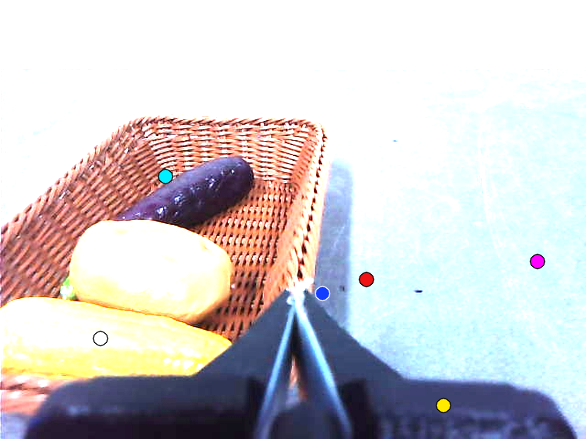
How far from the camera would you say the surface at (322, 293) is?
Roughly 289 millimetres from the viewpoint.
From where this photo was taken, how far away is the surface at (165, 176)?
The depth is 390 millimetres.
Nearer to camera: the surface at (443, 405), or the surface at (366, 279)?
I'd say the surface at (443, 405).
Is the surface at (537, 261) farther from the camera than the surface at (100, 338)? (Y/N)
Y
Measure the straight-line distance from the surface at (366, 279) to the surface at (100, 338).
Around 175 millimetres.
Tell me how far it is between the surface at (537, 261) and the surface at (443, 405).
Roughly 301 millimetres in a straight line.
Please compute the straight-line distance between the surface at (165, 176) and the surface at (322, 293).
roughly 197 millimetres
